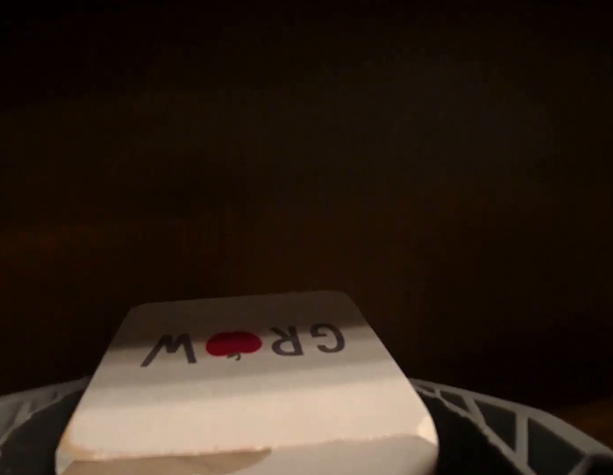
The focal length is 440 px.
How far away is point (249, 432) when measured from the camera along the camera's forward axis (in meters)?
0.08

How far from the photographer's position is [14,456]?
0.218 ft

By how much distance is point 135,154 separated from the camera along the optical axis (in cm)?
26.3

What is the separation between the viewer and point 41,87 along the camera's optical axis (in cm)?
24.2

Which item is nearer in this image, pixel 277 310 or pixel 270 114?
pixel 277 310

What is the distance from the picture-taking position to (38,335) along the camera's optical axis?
27.7cm

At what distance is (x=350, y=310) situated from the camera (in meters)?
0.13

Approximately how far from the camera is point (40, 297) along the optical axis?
27.1 cm

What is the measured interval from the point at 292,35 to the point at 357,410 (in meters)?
0.24

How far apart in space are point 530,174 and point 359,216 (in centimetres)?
13.0

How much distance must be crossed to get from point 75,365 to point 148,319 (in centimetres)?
22.1

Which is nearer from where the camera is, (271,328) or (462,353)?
(271,328)

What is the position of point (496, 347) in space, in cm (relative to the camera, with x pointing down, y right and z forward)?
(8.7, 15.5, 35.1)

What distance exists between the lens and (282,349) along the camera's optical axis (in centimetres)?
10.6

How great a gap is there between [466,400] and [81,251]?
0.26 meters

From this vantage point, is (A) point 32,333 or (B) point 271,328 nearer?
(B) point 271,328

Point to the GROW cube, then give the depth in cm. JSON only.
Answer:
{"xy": [248, 468], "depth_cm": 7.5}

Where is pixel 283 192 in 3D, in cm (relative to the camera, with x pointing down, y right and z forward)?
(-3.0, -1.4, 28.7)
